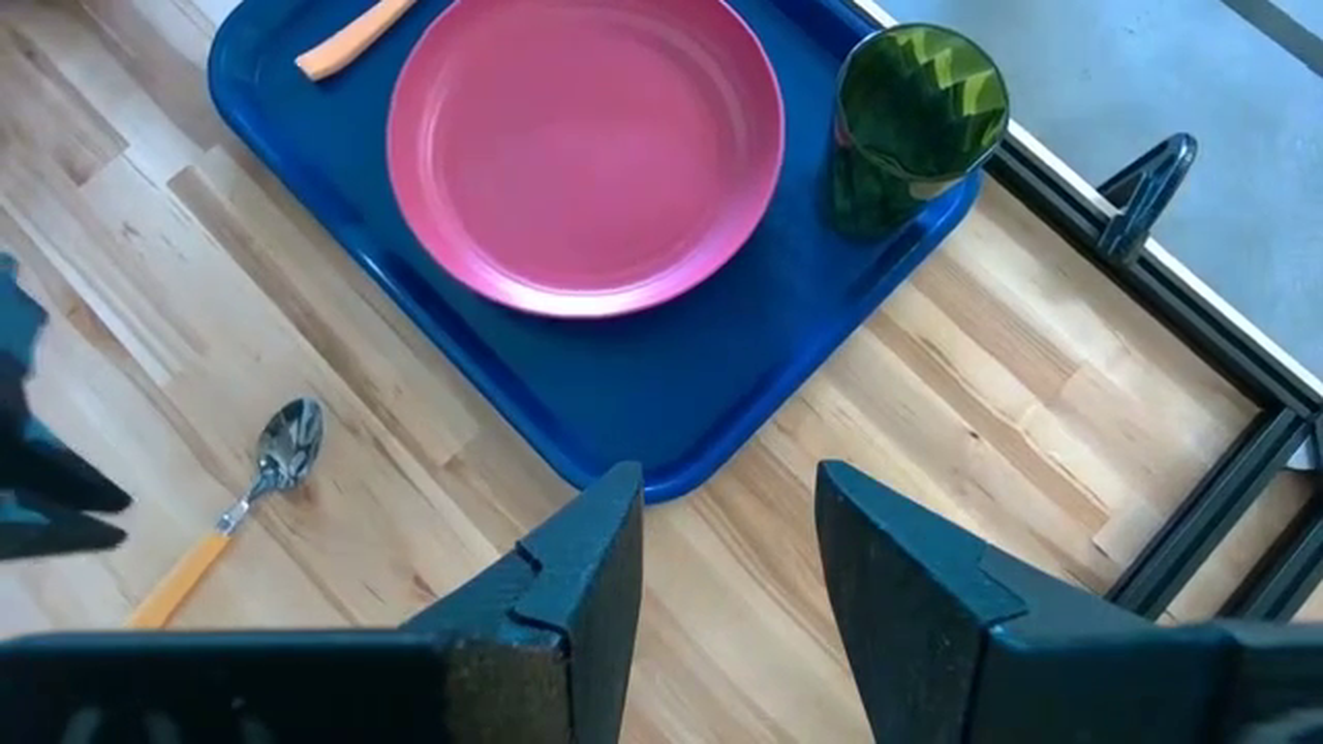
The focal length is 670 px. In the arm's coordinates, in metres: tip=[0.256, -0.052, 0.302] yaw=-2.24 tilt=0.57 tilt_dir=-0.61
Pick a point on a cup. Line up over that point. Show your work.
Cup: at (920, 122)
Where the gripper would land: (712, 509)
Gap right in the picture ≈ 0.123 m
Gap up in the picture ≈ 0.221 m
Picture right, in the arm's axes = (cos(yaw), sin(yaw)) = (cos(-2.24), sin(-2.24)) = (-0.620, -0.784)
Picture up, in the arm's axes = (-sin(yaw), cos(yaw)) = (0.784, -0.620)
Move = gap right * picture right + gap up * picture up = 0.123 * (-0.620, -0.784) + 0.221 * (0.784, -0.620) = (0.097, -0.233) m
Target = tip + move = (0.256, -0.052) + (0.097, -0.233) = (0.353, -0.285) m
Length of the move = sqrt(0.097^2 + (-0.233)^2) = 0.252 m
Lined up to begin with (within 0.02 m)? 0.252 >= 0.02, so no
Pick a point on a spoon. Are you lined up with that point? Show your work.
Spoon: at (292, 435)
Where the gripper would land: (712, 509)
Gap right in the picture ≈ -0.262 m
Gap up in the picture ≈ 0.044 m
Picture right, in the arm's axes = (cos(yaw), sin(yaw)) = (cos(-2.24), sin(-2.24)) = (-0.620, -0.784)
Picture up, in the arm's axes = (-sin(yaw), cos(yaw)) = (0.784, -0.620)
Move = gap right * picture right + gap up * picture up = -0.262 * (-0.620, -0.784) + 0.044 * (0.784, -0.620) = (0.197, 0.178) m
Target = tip + move = (0.256, -0.052) + (0.197, 0.178) = (0.453, 0.126) m
Length of the move = sqrt(0.197^2 + 0.178^2) = 0.266 m
Lined up (within 0.02 m)? 0.266 >= 0.02, so no
